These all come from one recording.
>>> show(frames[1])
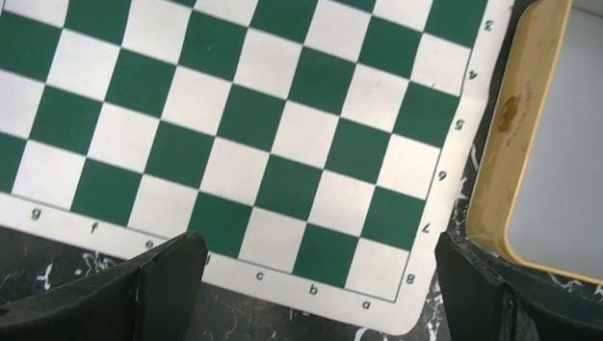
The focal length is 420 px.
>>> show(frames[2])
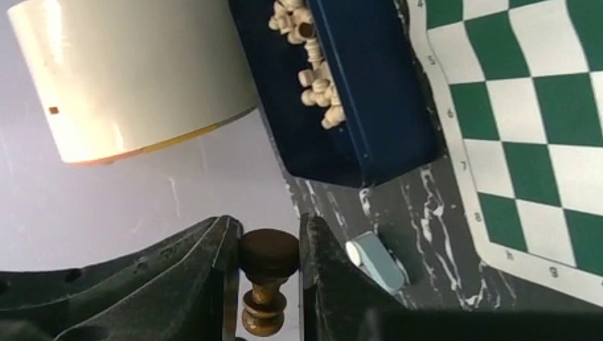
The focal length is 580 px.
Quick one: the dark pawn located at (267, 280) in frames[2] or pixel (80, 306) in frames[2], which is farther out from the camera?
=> Pixel (80, 306) in frames[2] is more distant.
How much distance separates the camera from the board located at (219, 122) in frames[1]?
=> The camera is 0.282 m from the board located at (219, 122) in frames[1].
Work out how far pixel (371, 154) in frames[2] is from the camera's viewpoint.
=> It's about 0.389 m away.
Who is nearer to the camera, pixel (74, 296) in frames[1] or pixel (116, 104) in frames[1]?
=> It looks like pixel (74, 296) in frames[1] is nearer.
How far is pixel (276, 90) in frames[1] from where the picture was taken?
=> About 0.282 m.
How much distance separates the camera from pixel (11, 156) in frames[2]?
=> Depth: 0.733 m.
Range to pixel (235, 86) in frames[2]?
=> Looks like 0.611 m.
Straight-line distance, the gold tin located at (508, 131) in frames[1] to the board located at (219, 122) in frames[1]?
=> About 0.185 m apart.
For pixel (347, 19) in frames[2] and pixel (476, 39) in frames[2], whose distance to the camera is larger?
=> Pixel (347, 19) in frames[2], it's more distant.
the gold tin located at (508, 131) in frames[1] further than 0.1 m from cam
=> Yes.
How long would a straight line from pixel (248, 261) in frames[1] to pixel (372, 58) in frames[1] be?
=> The distance is about 0.159 m.
